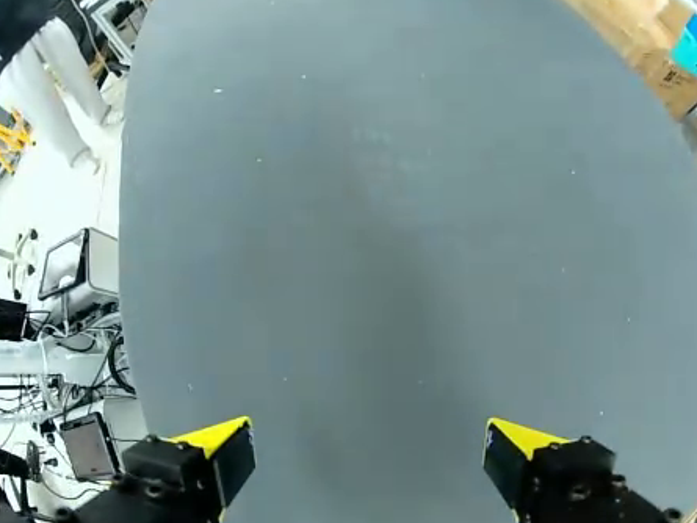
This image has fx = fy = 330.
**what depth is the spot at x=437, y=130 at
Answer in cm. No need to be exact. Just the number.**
26

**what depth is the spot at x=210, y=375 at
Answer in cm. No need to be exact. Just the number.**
23

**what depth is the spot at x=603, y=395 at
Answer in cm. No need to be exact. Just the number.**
19

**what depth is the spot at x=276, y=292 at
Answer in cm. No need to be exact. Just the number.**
24

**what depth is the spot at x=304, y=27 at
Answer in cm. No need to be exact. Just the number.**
32

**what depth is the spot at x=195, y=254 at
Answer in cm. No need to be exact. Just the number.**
25

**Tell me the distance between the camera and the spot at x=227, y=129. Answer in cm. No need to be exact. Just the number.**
29

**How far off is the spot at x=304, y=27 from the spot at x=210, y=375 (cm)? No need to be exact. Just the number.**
39

